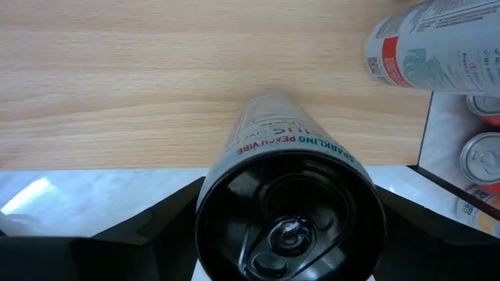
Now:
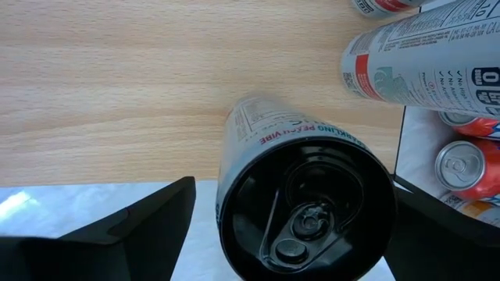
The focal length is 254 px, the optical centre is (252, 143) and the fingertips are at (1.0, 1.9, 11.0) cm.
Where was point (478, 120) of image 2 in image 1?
out of view
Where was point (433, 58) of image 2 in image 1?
[476, 36]
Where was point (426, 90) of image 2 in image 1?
[465, 73]
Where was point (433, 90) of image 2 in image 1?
[474, 72]
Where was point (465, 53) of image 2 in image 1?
out of view
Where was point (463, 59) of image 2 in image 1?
out of view
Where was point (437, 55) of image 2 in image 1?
[482, 32]
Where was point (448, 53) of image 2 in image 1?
[495, 30]
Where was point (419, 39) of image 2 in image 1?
[460, 16]
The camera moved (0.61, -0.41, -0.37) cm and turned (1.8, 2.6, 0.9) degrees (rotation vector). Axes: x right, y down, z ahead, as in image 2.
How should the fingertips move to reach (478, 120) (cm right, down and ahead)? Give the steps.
Same point in image 1: out of view, so can't triangulate
Estimated depth: about 23.2 cm
Right of the camera: about 21.0 cm
Down from the camera: about -2.1 cm
From the fingertips = (right, down, depth) - fingertips = (21.0, -2.1, 23.2) - (1.0, 1.9, 11.0) = (20.0, -4.0, 12.2) cm
Between the fingers? no
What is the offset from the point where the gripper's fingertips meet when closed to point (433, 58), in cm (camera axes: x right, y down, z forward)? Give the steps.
Same point in image 1: (476, 36)
Lens distortion: small
Without the rotation = (476, 36) rotated by (-1.8, -2.6, -0.9) degrees = (452, 46)
Disparity in x = 452 - 433 = 19 px
Pixels from centre = 452 - 252 = 200 px
Depth = (focal length * move right - pixels from centre * move ahead) / disparity = (254 * 0.61 - 200 * (-0.37)) / 19 = (154.94 - (-74)) / 19 = 228.94 / 19 = 12.0 cm
Right of the camera = (x - centre x) * depth / focal length = (433 - 252) * 12.0 / 254 = 8.6 cm
Down from the camera = (y - centre y) * depth / focal length = (58 - 143) * 12.0 / 254 = -4.0 cm
From the fingertips = (right, down, depth) - fingertips = (8.6, -4.0, 12.0) - (1.0, 1.9, 11.0) = (7.6, -5.9, 1.0) cm
Between the fingers? no
